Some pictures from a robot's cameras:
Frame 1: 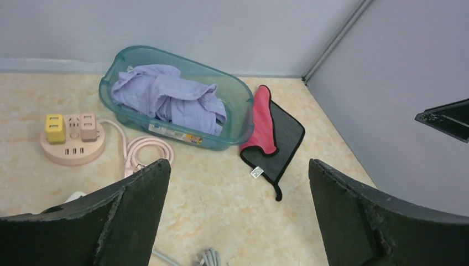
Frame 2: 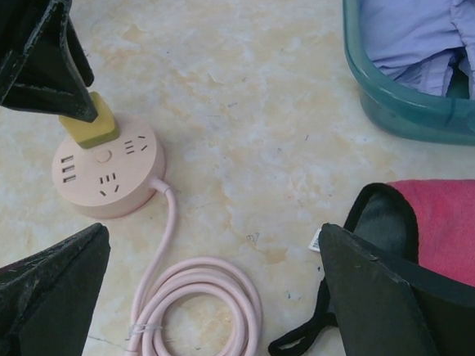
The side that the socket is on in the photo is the left.
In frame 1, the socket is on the left.
